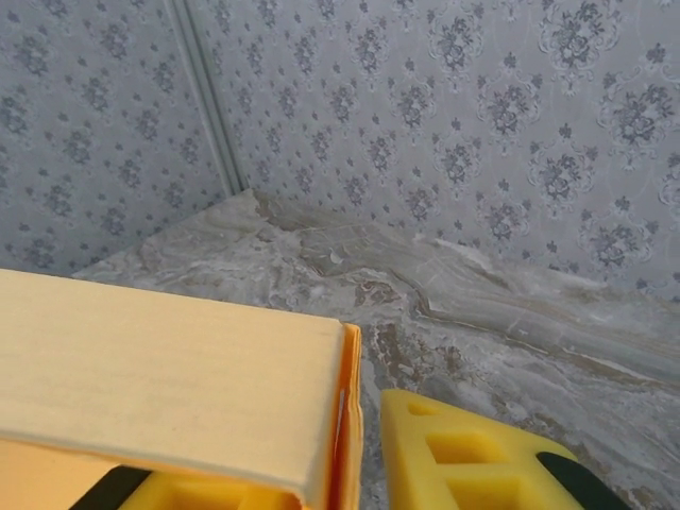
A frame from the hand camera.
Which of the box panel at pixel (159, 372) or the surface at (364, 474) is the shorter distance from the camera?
The box panel at pixel (159, 372)
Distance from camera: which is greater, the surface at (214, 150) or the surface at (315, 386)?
The surface at (214, 150)
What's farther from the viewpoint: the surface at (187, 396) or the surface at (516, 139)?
The surface at (516, 139)
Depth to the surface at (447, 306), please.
42.7 centimetres
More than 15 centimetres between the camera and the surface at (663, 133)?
Yes
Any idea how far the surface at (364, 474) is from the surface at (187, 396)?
26.7 centimetres
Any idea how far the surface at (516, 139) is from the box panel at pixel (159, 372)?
44.3 centimetres
